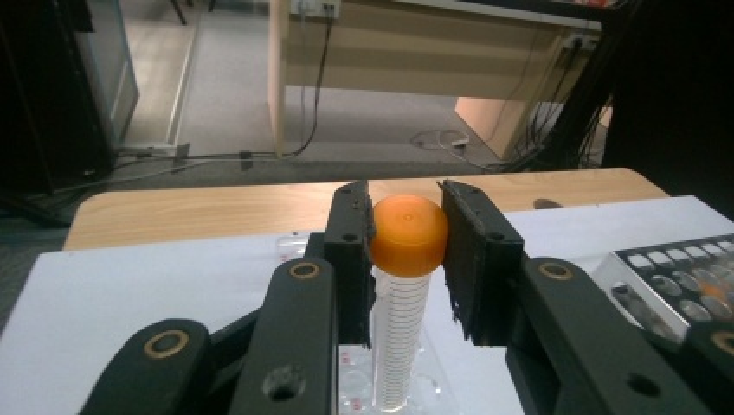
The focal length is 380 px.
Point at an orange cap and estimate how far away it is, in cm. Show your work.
Position in the image: (409, 242)
Edge pixels: (376, 236), (445, 236)
Span in the image = 445 - 376 = 69 px
Actual span: about 1.7 cm
Depth = focal length * actual span / span in the image = 380 * 1.7 / 69 = 9.4 cm
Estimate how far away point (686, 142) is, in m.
1.088
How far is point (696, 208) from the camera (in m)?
0.535
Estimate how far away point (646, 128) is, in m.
1.214
